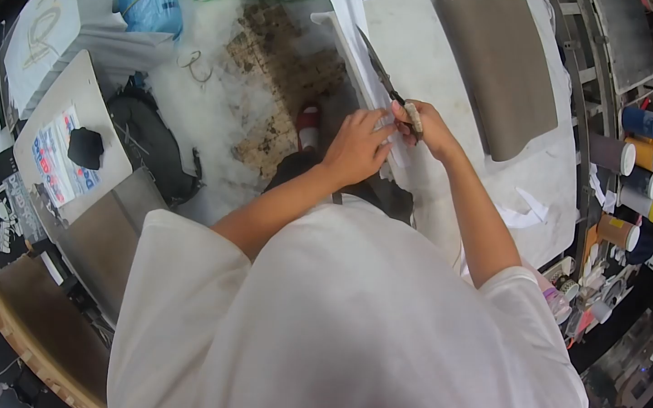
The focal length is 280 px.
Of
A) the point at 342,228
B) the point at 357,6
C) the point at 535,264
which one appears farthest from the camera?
the point at 535,264

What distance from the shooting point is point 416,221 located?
0.605m

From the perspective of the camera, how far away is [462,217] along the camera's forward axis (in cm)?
39.5

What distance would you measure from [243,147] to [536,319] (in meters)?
1.315

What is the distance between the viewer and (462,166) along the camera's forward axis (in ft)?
1.300

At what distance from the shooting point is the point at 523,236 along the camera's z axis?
644 millimetres

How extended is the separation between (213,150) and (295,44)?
64.3 cm

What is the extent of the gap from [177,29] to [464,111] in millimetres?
1253

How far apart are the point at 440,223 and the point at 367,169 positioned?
0.848 ft

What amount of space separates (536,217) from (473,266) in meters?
0.424

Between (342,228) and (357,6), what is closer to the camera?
(342,228)

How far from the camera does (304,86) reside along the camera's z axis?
1.221 m

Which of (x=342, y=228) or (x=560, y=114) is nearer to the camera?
(x=342, y=228)

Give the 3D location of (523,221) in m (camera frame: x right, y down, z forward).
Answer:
(0.526, 0.051, 0.621)

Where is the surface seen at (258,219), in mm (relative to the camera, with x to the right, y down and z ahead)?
(-97, 23, 394)

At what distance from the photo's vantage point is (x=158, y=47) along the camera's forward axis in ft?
2.555

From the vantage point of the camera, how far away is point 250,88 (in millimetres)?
1207

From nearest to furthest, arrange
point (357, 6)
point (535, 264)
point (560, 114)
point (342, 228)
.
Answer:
point (342, 228), point (357, 6), point (560, 114), point (535, 264)

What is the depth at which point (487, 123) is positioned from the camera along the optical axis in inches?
19.53

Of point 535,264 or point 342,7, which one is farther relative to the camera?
point 535,264

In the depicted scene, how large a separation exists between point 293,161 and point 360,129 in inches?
24.41

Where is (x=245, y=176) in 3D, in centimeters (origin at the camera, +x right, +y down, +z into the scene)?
(-40.5, -13.6, 135.2)

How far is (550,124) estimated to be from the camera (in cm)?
52.0
